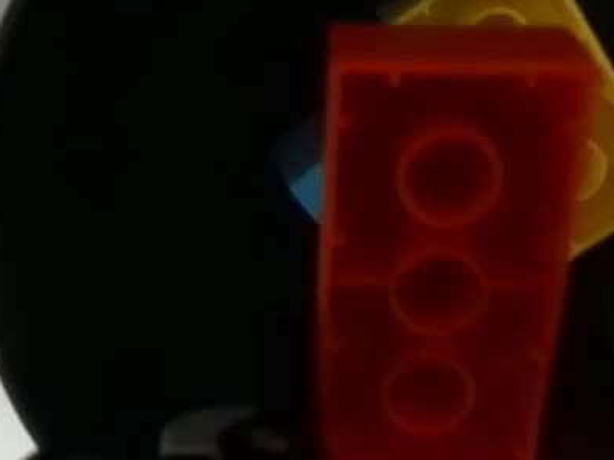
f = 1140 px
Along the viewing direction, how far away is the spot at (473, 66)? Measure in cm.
14.4
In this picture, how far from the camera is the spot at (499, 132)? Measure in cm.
14.7
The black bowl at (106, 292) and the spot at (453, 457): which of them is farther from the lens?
black bowl at (106, 292)
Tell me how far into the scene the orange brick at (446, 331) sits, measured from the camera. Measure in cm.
15.2
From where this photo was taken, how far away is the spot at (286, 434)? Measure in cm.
12.7
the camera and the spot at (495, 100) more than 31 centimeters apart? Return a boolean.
False
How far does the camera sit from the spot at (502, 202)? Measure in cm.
15.0
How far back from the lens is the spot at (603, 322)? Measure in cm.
26.3
